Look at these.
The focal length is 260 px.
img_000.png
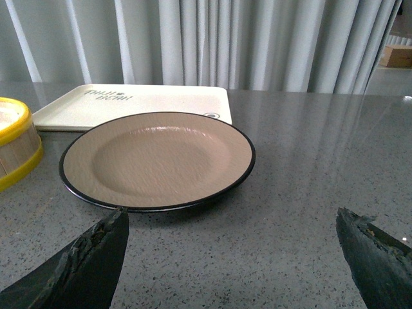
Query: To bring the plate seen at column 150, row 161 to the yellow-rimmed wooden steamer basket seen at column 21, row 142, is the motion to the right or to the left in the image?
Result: Left.
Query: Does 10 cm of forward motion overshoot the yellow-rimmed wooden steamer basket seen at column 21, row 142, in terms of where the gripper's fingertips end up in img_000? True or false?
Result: False.
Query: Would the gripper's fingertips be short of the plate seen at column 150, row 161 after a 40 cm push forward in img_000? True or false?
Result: False.
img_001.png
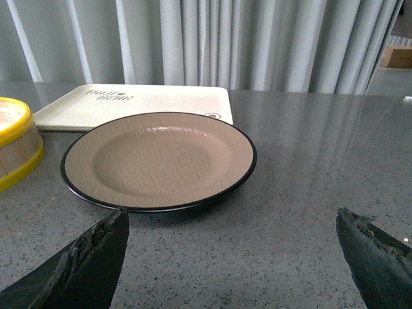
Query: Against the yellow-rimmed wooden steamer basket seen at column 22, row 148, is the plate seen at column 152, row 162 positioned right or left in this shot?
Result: Right.
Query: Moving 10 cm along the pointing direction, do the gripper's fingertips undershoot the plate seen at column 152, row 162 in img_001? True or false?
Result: True.
